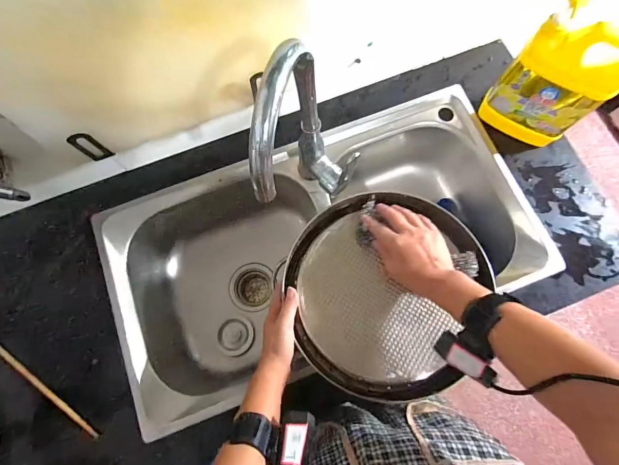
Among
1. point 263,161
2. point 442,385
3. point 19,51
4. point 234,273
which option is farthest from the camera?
point 234,273

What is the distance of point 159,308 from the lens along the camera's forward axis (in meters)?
0.70

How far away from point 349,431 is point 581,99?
0.59 metres

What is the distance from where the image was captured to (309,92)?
428 millimetres

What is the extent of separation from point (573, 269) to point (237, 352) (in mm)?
655

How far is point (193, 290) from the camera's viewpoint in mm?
745

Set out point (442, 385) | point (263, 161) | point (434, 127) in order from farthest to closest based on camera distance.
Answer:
point (434, 127)
point (442, 385)
point (263, 161)

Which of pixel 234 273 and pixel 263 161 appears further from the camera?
pixel 234 273

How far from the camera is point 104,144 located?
1.644ft

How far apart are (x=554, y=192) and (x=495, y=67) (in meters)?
0.28

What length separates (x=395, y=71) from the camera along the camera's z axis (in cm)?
68.1

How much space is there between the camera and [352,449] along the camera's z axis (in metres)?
0.41

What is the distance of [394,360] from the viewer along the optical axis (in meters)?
0.48

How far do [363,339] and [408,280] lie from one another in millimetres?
112

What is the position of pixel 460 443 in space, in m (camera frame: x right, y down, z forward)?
(0.178, 0.248, 0.404)

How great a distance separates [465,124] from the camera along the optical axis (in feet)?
2.18

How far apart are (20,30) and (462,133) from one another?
666mm

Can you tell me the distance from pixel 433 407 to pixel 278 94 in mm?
483

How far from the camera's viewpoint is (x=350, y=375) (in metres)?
0.48

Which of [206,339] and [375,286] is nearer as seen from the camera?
[375,286]

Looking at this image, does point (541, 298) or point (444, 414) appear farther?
point (541, 298)

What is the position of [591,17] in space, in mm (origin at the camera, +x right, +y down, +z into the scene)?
(1010, -769, 1229)

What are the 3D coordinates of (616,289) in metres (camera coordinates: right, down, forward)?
(1.136, 0.212, 1.270)
